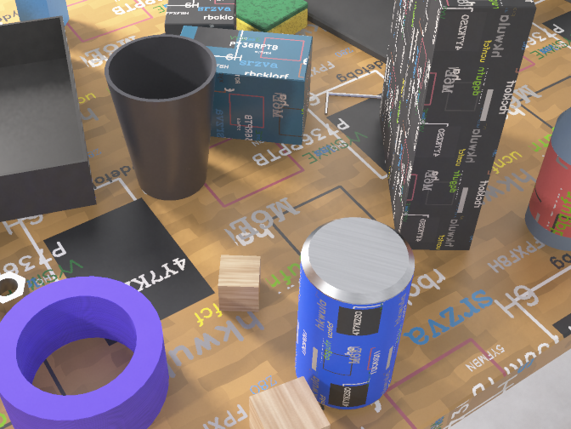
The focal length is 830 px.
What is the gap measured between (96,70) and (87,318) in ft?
1.034

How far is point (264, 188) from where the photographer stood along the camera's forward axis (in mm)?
690

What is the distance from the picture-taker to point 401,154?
631 millimetres

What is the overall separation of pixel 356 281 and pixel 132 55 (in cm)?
28.5

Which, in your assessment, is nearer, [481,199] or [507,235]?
[481,199]

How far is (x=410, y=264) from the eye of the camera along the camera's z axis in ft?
1.573

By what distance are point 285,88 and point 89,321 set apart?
0.823ft

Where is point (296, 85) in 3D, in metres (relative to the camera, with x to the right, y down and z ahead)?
(0.009, -0.105, 0.681)

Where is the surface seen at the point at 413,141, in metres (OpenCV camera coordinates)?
(0.089, -0.051, 0.581)

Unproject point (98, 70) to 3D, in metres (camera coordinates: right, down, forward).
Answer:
(-0.180, -0.139, 0.797)

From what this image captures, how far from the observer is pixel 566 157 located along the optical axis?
59.5cm

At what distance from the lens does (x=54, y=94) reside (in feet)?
2.512

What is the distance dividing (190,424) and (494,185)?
327 mm

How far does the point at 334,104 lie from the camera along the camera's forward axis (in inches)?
30.23

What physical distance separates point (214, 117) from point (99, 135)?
10.6 centimetres

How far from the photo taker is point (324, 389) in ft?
1.750

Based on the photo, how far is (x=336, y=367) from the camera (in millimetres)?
511

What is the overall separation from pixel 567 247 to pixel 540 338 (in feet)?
0.296

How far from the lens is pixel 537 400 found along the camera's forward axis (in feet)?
5.022
